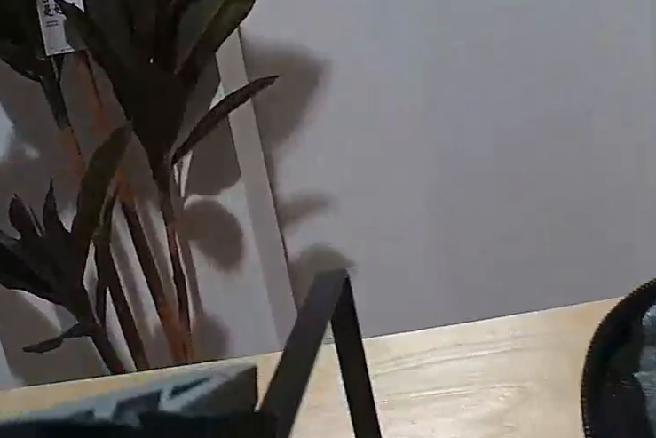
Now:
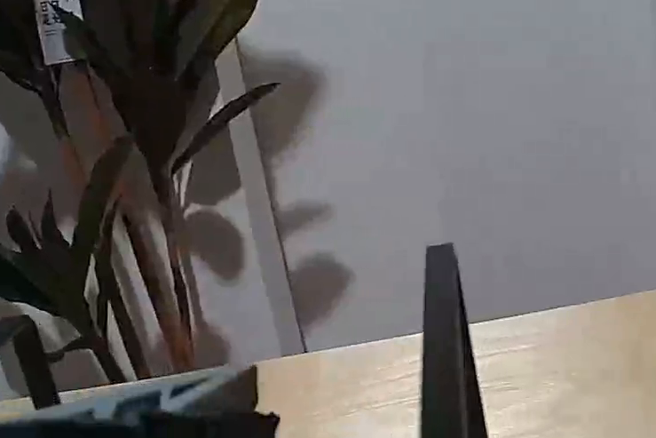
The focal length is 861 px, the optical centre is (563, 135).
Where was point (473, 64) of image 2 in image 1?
[474, 59]
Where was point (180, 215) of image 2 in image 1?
[180, 205]
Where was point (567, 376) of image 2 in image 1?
[514, 385]
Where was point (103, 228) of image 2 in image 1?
[102, 217]
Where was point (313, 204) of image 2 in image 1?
[314, 195]
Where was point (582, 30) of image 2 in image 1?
[584, 26]
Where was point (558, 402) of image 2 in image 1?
[503, 412]
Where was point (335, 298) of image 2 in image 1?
hidden
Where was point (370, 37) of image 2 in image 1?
[371, 31]
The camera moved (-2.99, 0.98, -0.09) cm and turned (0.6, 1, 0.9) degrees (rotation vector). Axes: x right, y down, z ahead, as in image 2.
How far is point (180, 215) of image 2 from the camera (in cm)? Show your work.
In image 1: (180, 205)
Lens distortion: too large to triangulate
Estimated depth ≈ 142.3 cm
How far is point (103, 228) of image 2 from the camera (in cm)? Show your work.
In image 1: (102, 217)
Lens distortion: too large to triangulate
Estimated depth ≈ 124.3 cm
